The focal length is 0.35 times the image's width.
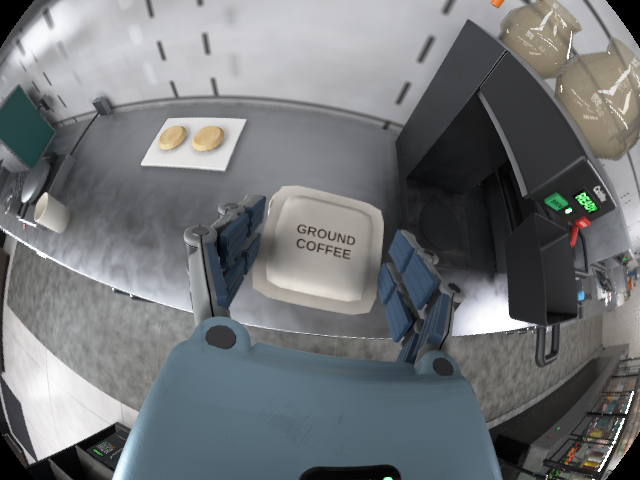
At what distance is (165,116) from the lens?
0.58m

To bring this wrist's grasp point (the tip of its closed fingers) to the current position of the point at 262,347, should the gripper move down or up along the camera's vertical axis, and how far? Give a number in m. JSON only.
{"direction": "down", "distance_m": 0.020}

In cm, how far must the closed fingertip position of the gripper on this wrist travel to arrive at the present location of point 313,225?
2.6

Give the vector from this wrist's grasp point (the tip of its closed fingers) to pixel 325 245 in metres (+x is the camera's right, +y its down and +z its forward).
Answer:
(0.000, -0.003, 0.012)

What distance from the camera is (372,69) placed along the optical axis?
1.566 ft

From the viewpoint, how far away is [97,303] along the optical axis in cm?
110.8

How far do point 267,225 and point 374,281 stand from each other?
0.303 feet

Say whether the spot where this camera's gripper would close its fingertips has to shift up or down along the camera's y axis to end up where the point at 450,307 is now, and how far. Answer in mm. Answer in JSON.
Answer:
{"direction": "down", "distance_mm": 22}

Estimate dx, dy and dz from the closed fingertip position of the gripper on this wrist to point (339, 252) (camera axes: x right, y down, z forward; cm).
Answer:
(1.0, 0.2, 1.2)

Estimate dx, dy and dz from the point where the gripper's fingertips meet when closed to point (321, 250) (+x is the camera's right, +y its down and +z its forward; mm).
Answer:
(-3, 0, 11)

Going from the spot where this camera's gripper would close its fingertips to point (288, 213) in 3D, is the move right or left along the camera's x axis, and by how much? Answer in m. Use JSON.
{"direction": "left", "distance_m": 0.027}

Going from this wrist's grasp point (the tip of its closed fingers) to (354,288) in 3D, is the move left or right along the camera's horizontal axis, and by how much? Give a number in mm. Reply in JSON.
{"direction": "right", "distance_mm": 21}

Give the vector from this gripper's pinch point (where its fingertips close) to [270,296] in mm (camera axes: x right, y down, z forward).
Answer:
(-38, 32, 3)

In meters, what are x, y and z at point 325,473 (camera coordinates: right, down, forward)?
(0.001, 0.040, 0.023)

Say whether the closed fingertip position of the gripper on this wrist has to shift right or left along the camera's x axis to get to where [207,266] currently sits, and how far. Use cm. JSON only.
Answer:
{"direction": "left", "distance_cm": 4.2}

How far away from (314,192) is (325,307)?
3.65 inches

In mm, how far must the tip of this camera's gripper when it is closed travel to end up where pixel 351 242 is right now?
26

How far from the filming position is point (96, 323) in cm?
105.6

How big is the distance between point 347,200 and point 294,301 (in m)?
0.09

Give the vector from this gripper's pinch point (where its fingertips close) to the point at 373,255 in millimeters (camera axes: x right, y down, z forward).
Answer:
(38, 5, 25)
